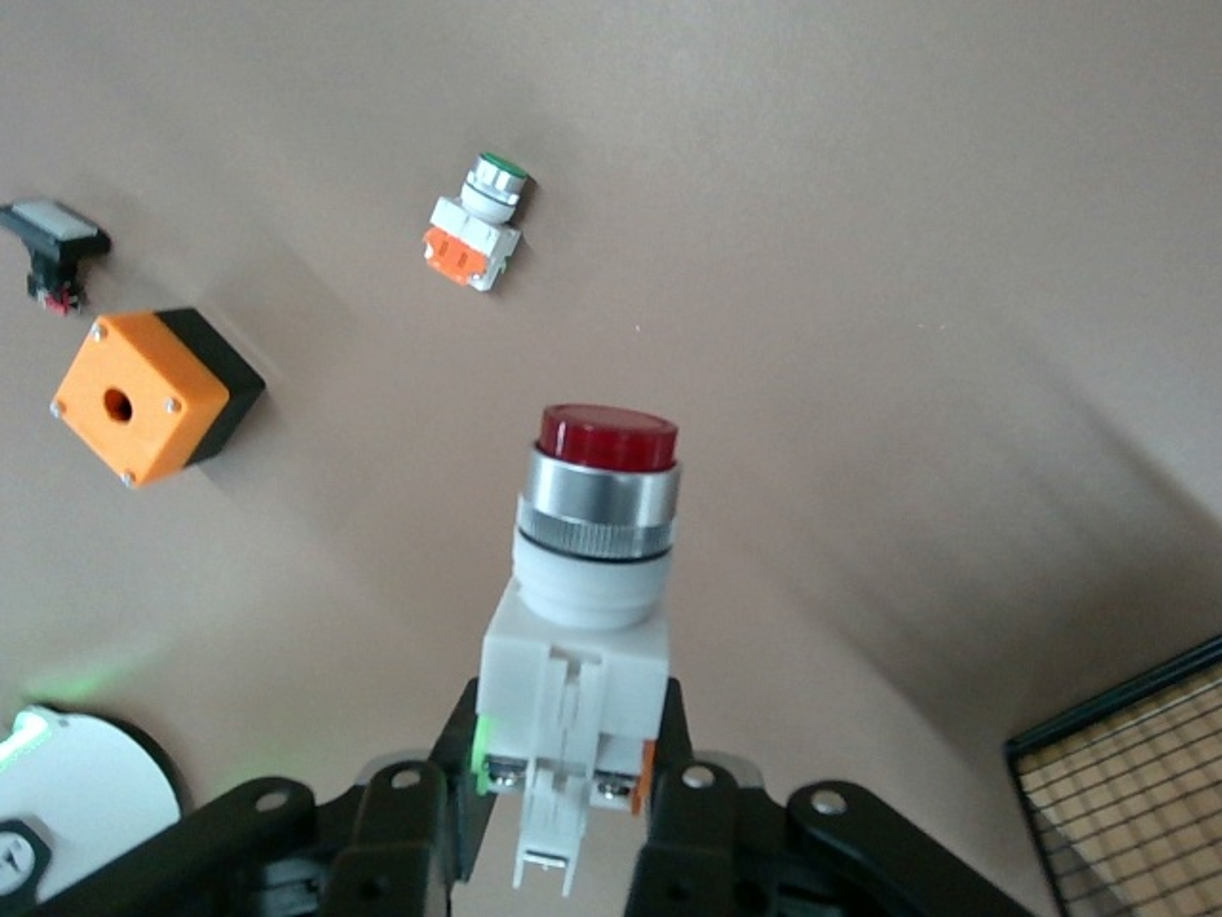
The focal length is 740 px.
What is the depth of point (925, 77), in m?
0.325
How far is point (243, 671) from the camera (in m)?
0.552
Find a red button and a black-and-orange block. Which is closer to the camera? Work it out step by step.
Red button: at (583, 434), depth ~ 11.6 cm
Black-and-orange block: at (155, 390), depth ~ 41.2 cm
Depths: 11.6 < 41.2
Answer: red button
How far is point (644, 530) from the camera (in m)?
0.119
